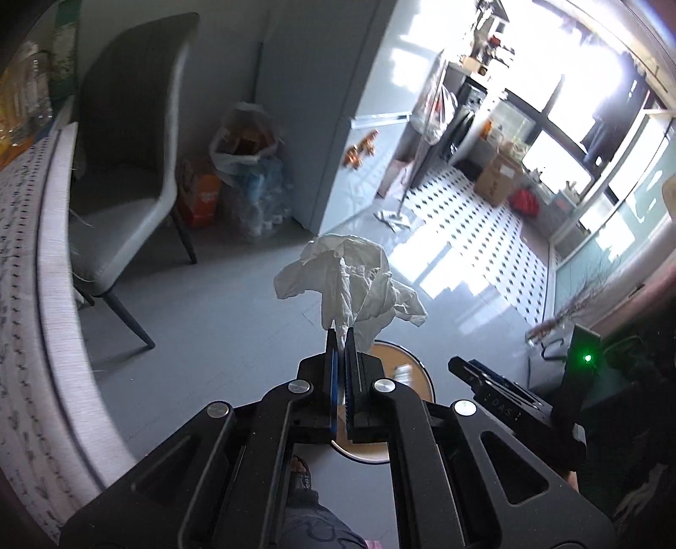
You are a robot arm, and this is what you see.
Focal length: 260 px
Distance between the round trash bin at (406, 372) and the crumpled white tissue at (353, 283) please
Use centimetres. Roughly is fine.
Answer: I'd say 43 centimetres.
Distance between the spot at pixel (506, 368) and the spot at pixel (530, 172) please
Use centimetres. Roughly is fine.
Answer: I'd say 211 centimetres.
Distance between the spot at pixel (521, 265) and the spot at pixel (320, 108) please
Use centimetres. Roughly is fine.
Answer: I'd say 175 centimetres.
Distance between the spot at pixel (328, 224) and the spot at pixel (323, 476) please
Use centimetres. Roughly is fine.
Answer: I'd say 101 centimetres.
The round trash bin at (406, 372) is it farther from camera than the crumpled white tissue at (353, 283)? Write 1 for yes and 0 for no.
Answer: 1
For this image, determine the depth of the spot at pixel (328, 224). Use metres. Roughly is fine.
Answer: It's about 1.16 metres away.
